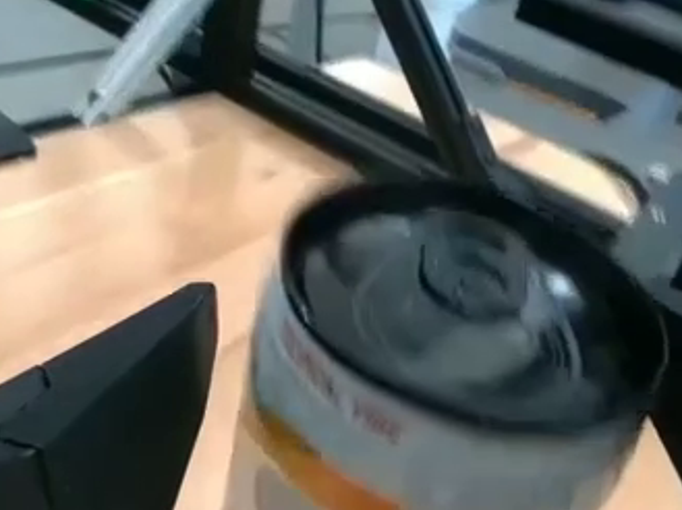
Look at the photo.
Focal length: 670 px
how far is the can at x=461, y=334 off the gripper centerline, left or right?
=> 0.2 cm to the right
